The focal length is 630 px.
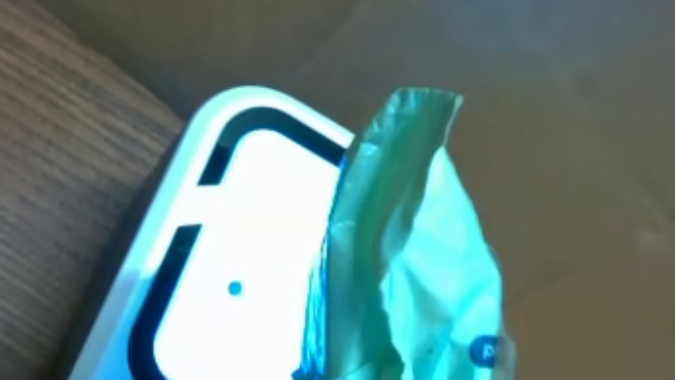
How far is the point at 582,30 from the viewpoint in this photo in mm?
200

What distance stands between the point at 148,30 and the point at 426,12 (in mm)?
116

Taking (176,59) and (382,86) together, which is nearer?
(382,86)

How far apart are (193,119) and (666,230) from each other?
0.598 ft

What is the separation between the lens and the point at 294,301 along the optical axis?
0.560 feet

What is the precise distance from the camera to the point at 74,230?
0.223 m

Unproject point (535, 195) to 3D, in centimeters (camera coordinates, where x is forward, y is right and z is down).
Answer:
(24.8, 7.9, 0.2)

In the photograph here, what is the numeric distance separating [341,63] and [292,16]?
24 millimetres

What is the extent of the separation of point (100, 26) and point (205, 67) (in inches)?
1.87

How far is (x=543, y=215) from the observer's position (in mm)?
253

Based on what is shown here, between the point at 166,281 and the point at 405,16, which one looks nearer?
the point at 166,281

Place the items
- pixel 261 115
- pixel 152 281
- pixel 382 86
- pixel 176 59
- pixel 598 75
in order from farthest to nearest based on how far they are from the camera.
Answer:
1. pixel 176 59
2. pixel 382 86
3. pixel 598 75
4. pixel 261 115
5. pixel 152 281

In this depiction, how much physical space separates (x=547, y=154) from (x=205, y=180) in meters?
0.133

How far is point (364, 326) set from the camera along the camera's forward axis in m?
0.083

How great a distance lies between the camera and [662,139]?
215 millimetres

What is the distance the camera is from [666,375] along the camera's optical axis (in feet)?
0.943

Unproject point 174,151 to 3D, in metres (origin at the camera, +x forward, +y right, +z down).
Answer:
(0.171, -0.043, -0.010)

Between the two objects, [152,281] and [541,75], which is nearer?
[152,281]

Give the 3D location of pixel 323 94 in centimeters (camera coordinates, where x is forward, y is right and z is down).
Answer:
(25.0, -0.5, -3.7)

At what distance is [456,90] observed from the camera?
23.0cm

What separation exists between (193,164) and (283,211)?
28mm

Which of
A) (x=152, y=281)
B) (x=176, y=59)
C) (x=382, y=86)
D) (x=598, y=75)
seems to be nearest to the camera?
(x=152, y=281)

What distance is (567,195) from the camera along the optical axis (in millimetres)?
243
